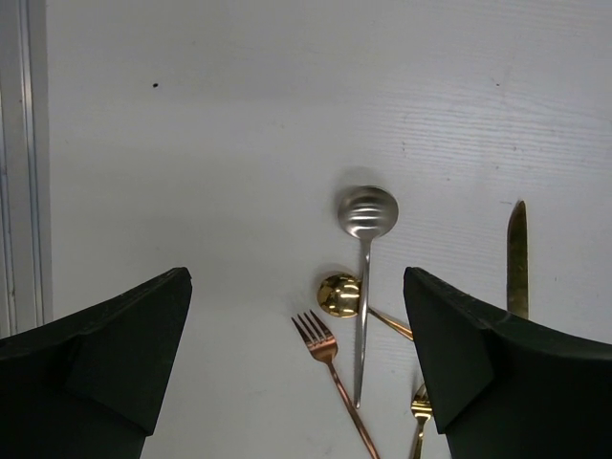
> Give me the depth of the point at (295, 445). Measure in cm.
The camera is 36.8 cm from the point at (295, 445).
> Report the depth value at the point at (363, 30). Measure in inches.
It's roughly 11.4 in from the lens.
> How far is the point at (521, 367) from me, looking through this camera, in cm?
Approximately 6.5 cm.
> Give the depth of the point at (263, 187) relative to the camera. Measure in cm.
I'd say 31.9 cm.
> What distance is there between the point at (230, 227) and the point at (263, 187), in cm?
I get 4.5 cm.
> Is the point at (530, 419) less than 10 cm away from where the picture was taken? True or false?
true
